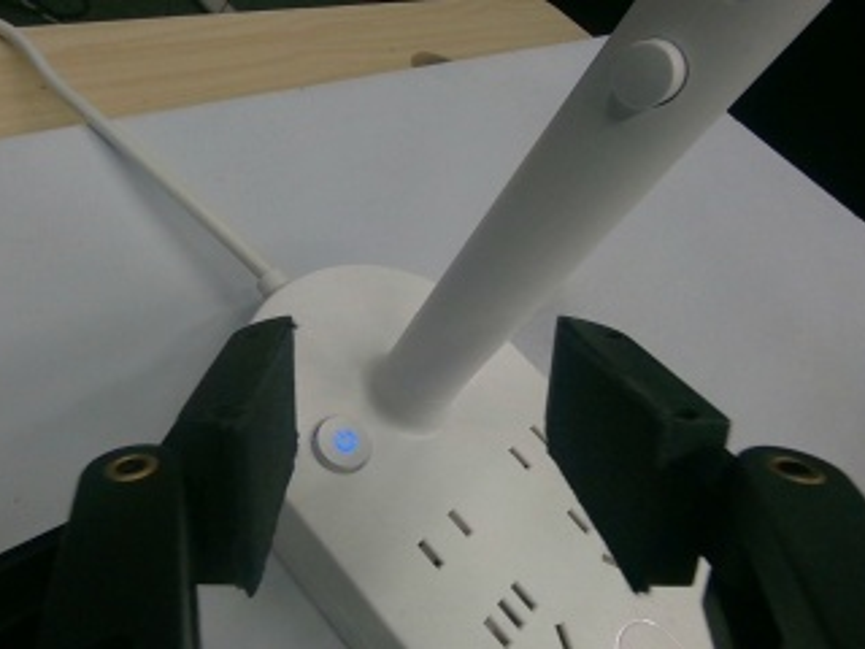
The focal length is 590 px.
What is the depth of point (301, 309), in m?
0.178
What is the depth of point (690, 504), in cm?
7.2
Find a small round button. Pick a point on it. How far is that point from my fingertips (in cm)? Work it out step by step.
Where the fingertips would meet: at (420, 363), depth ≈ 11.4 cm
Small round button: at (339, 442), depth ≈ 15.5 cm
Forward = object depth - fingertip depth = 15.5 - 11.4 = 4.1 cm
Right of the fingertips ≈ -1.8 cm
Down from the fingertips ≈ 2.3 cm
Total distance = √(forward² + right² + down²) = √(4.1² + (-1.8)² + 2.3²) = 5.0 cm
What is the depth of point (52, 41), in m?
0.281
